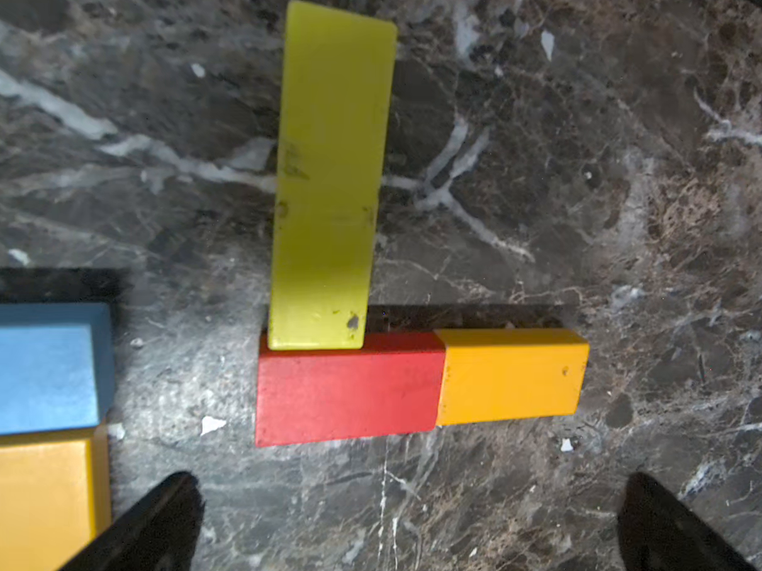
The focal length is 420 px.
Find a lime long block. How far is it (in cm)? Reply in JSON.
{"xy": [330, 174], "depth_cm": 12.1}
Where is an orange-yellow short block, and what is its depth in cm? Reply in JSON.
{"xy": [509, 376], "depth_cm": 15.7}
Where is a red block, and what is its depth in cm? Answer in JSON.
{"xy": [350, 387], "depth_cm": 13.8}
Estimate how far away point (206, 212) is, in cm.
12.6
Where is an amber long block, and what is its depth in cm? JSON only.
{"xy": [31, 514], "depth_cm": 11.7}
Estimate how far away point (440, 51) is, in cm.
13.6
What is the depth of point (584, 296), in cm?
17.7
